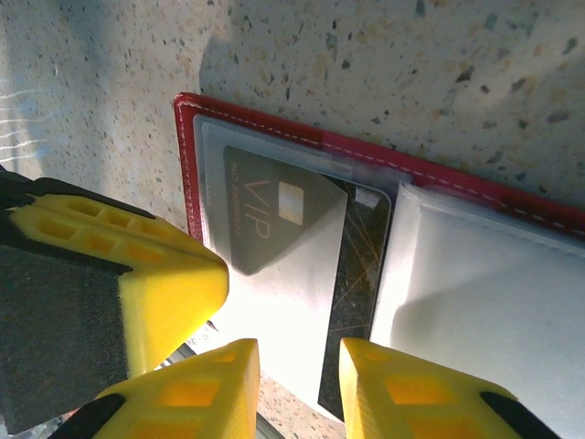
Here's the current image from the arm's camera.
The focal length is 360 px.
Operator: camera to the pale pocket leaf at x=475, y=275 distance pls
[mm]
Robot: 73 millimeters
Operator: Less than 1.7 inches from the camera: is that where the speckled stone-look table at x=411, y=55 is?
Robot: no
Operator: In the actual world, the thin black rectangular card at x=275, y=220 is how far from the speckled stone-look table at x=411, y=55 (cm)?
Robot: 6.1 centimeters
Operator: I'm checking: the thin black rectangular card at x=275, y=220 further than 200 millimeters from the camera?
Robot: no
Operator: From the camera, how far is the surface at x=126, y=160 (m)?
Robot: 0.175 meters
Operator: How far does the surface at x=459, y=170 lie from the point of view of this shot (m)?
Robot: 0.073 meters
